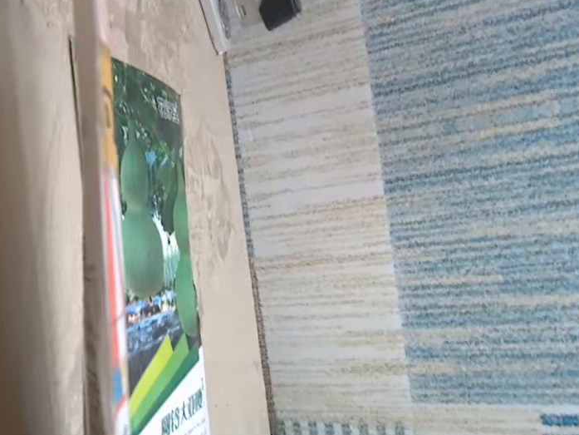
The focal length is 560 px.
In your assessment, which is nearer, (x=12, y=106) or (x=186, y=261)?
(x=12, y=106)

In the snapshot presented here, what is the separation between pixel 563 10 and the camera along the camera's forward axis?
45.4 cm

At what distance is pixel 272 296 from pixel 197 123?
20.4 centimetres

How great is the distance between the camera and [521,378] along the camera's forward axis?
0.47 metres

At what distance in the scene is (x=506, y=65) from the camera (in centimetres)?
46.1

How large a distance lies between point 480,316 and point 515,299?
0.082 ft

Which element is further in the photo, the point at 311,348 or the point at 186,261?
the point at 311,348

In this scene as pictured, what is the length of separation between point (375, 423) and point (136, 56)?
1.165 feet

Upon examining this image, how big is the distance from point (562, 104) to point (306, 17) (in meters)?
0.19

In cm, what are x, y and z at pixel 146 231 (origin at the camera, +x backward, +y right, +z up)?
(-23.0, -6.1, -0.5)

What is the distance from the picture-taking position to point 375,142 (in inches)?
18.81

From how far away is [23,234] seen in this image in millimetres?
147

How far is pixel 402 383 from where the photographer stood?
0.48m

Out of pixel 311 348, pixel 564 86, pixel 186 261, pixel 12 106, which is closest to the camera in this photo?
pixel 12 106

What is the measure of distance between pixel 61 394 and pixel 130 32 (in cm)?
16.1

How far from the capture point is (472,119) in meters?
0.47

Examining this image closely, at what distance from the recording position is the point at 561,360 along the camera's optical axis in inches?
18.35

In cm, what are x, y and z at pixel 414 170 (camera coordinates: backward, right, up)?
(-47.5, 8.7, 3.3)

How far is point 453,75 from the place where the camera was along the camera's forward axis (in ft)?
1.53

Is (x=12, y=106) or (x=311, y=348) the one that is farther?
(x=311, y=348)

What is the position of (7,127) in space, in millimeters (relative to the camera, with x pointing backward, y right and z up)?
(-146, -81, 25)

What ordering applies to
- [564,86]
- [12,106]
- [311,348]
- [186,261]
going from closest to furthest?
[12,106] → [186,261] → [564,86] → [311,348]

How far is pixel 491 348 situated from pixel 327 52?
245 mm
